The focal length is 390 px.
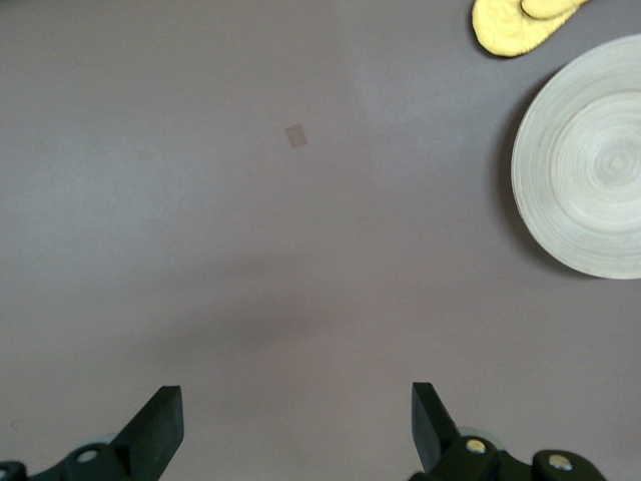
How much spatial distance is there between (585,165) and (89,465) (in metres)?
0.60

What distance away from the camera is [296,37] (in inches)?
20.52

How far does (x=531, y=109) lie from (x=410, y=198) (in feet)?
0.60

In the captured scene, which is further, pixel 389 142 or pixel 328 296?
pixel 328 296

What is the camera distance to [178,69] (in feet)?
1.77

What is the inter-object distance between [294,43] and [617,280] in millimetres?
558

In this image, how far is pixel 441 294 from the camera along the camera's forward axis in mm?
564

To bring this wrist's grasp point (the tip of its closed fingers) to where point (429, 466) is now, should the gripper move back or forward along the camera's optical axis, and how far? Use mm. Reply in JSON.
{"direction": "back", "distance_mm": 40}

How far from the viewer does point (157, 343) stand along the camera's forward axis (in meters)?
0.61

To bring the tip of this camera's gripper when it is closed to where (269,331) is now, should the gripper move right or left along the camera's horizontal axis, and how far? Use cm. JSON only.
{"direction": "left", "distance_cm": 7.2}

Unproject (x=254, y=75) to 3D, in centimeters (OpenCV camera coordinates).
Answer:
(-9.5, -23.3, 53.3)

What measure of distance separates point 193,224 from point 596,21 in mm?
604

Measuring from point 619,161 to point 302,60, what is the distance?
441 mm

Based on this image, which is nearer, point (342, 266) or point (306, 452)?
point (342, 266)

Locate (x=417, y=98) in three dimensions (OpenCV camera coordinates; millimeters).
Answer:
(126, -198, 523)

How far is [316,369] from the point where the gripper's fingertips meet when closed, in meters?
0.45

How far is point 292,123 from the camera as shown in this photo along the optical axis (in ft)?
1.77

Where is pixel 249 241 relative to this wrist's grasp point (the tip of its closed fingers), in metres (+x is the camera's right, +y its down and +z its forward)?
(-0.098, -0.068, 0.406)

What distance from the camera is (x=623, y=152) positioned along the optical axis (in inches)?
19.83

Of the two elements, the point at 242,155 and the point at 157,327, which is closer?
the point at 242,155

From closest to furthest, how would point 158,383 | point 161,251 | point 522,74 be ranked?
point 522,74 → point 161,251 → point 158,383

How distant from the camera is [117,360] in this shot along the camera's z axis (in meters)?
0.62

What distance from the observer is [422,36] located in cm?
51.0

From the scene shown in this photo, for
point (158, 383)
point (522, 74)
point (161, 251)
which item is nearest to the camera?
point (522, 74)

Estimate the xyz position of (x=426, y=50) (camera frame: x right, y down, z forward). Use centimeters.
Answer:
(13.6, -25.8, 51.3)

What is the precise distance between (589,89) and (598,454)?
533 mm

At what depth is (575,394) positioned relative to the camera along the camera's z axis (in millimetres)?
575
